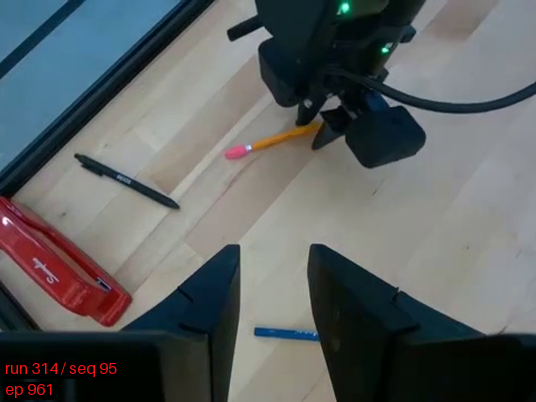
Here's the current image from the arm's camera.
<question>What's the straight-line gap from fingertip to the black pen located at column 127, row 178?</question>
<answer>roughly 0.336 m</answer>
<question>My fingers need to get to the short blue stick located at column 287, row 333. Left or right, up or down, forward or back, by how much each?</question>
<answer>0.033 m to the right; 0.177 m down; 0.185 m forward</answer>
